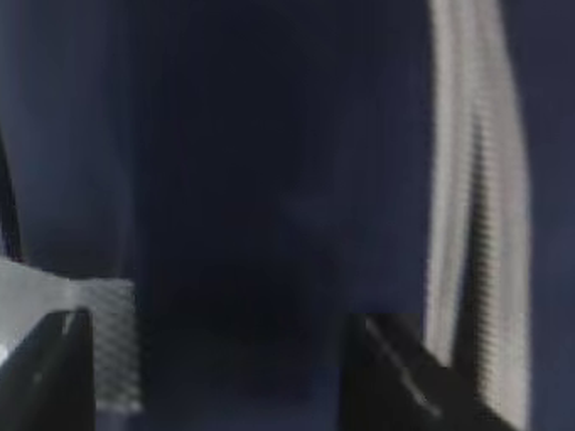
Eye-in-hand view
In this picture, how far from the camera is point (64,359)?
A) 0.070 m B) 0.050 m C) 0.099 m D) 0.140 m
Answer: C) 0.099 m
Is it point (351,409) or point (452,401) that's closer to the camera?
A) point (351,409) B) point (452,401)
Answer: B) point (452,401)
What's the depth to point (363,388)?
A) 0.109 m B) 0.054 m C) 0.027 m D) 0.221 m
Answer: A) 0.109 m
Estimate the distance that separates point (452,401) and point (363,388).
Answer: 0.017 m.
